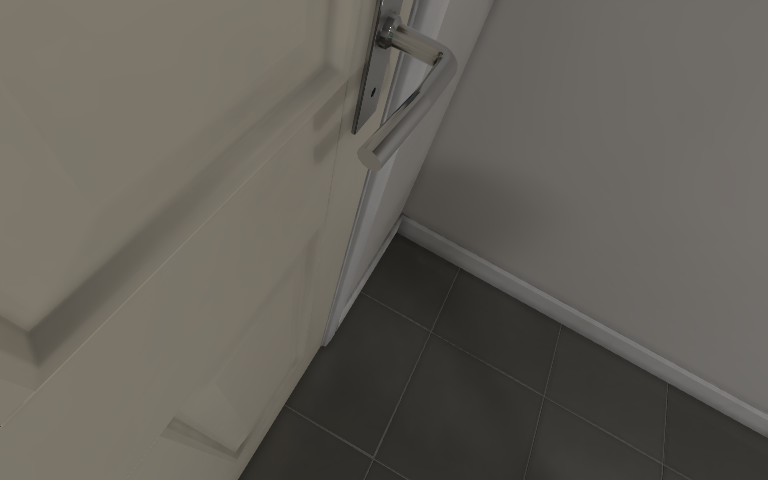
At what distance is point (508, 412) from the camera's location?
3.922 feet

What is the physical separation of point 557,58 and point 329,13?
2.322ft

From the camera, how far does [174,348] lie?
0.806 ft

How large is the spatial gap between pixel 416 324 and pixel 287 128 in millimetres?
1104

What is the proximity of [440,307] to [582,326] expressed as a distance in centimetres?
49.2

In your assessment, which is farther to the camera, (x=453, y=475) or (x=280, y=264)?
(x=453, y=475)

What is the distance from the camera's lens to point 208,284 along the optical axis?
24.3 centimetres

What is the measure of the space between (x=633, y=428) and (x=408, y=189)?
1034mm

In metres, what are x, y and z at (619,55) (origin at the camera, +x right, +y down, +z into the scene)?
(0.437, -0.342, 0.737)

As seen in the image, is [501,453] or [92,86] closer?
[92,86]

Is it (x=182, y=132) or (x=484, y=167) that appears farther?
(x=484, y=167)

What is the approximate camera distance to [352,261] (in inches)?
28.66

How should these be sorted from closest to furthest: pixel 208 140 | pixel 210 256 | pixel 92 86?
pixel 92 86 → pixel 208 140 → pixel 210 256

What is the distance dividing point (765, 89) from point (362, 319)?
1.047m

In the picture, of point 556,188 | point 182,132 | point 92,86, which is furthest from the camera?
point 556,188

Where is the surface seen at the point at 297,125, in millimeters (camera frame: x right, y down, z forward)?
(-54, -71, 247)

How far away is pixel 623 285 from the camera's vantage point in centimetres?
115.0

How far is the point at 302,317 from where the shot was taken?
0.676 m

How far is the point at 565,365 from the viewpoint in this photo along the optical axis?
1.315m

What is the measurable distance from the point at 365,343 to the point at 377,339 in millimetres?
40

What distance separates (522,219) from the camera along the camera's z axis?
1.141 metres

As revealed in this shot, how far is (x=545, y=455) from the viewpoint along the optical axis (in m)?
1.155

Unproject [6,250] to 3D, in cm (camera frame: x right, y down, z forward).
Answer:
(-11.5, 0.3, 12.2)
